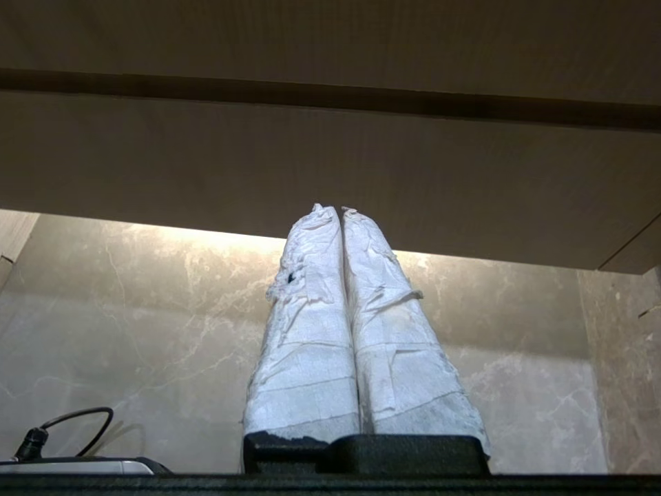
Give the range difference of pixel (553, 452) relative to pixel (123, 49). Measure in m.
About 0.262 m
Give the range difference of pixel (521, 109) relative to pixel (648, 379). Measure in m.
About -0.196 m
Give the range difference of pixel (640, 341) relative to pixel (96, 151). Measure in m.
About 0.108 m
